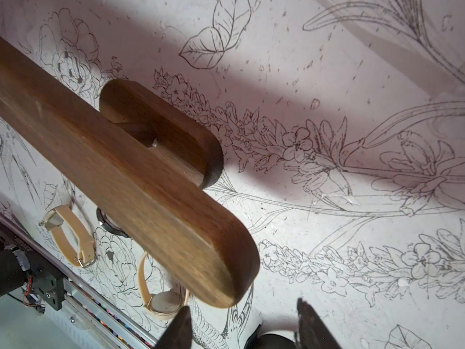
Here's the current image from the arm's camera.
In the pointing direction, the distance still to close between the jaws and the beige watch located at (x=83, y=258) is 16.0 cm.
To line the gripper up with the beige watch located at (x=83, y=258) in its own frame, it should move 20.4 cm to the left and 11.7 cm down.
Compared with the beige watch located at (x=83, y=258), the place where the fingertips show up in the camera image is lower.
